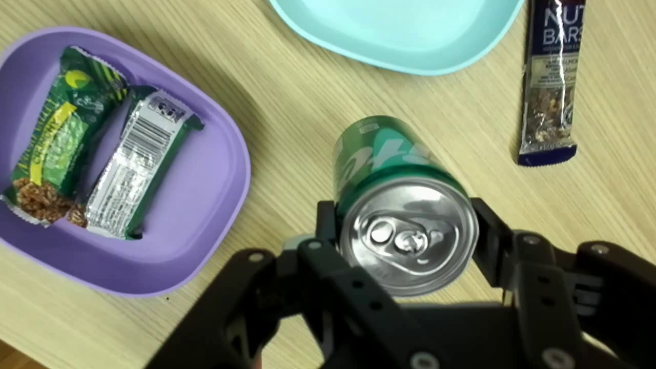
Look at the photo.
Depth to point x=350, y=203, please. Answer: 15 cm
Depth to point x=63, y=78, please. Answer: 25 cm
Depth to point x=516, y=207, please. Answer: 34 cm
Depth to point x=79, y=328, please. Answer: 35 cm
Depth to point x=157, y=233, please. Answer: 32 cm
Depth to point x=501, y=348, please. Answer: 8 cm
